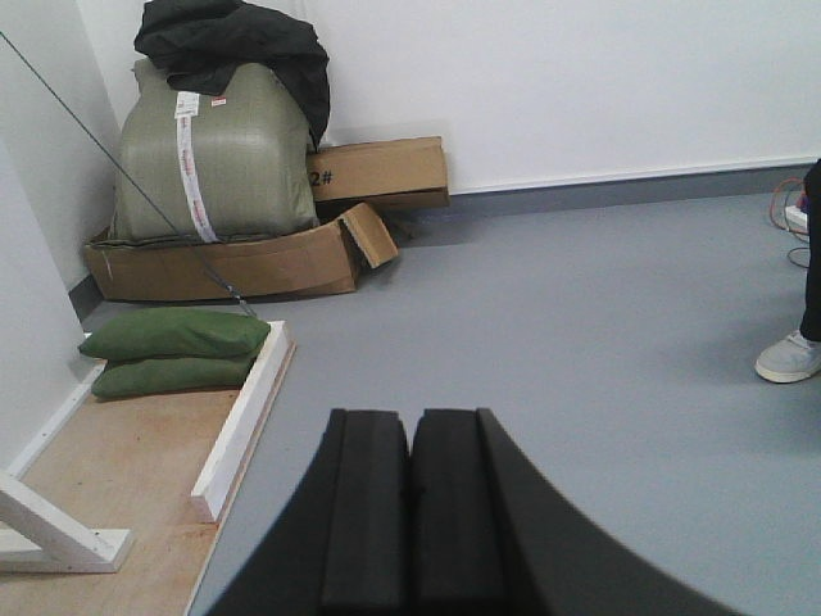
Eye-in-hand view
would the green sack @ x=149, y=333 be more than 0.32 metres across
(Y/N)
N
